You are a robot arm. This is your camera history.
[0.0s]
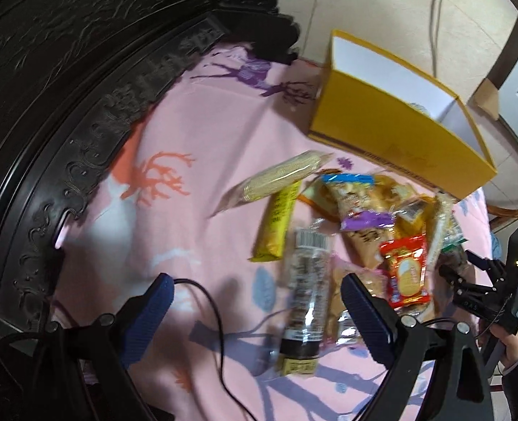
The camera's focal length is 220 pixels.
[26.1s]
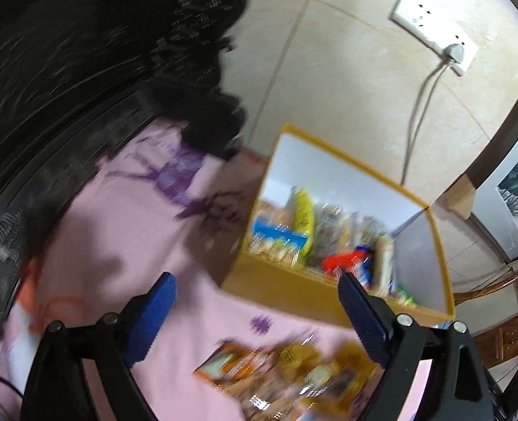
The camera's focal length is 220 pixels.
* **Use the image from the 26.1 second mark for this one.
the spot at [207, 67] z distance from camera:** 27.6 cm
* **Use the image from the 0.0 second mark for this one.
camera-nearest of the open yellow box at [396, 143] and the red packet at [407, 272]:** the red packet
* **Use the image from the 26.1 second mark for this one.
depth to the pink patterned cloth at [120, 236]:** 24.6 cm
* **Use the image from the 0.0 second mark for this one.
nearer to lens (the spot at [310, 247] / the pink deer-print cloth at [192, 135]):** the spot at [310, 247]
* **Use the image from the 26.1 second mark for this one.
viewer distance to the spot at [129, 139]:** 27.8 cm
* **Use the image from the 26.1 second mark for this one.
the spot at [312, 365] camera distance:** 19.3 cm
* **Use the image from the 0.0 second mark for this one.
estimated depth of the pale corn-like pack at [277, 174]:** 22.2 cm
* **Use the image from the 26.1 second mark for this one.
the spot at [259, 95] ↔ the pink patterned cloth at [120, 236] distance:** 33.3 cm
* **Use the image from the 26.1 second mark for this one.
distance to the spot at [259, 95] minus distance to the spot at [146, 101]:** 6.6 cm
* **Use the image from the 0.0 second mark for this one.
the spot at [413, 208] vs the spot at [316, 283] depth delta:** 4.4 cm
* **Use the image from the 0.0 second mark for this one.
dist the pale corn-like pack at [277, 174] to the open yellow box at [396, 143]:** 18.3 cm
